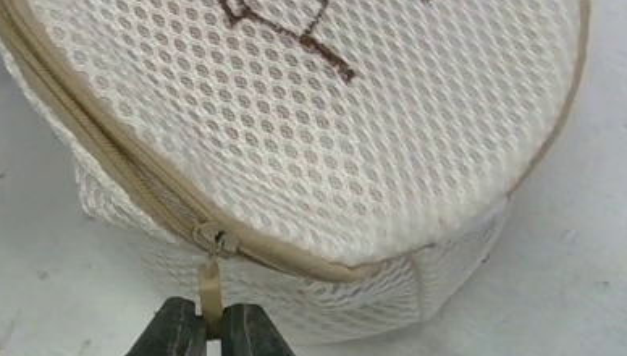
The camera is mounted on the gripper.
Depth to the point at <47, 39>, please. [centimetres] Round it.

16

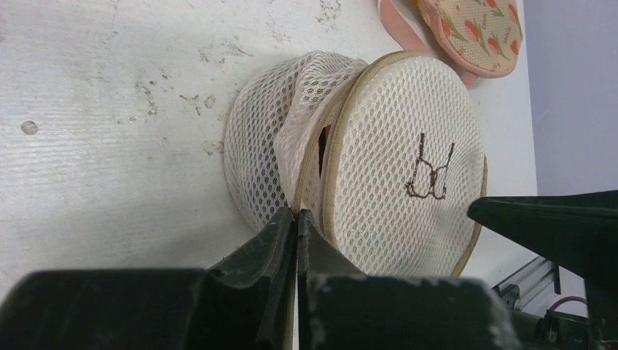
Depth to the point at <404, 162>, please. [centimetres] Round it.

17

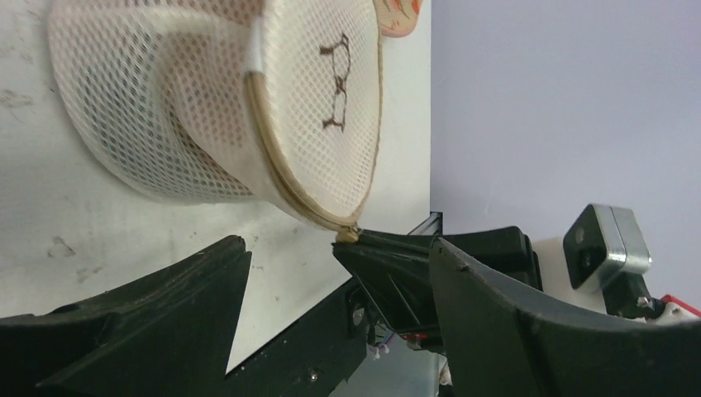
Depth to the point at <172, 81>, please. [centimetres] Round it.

17

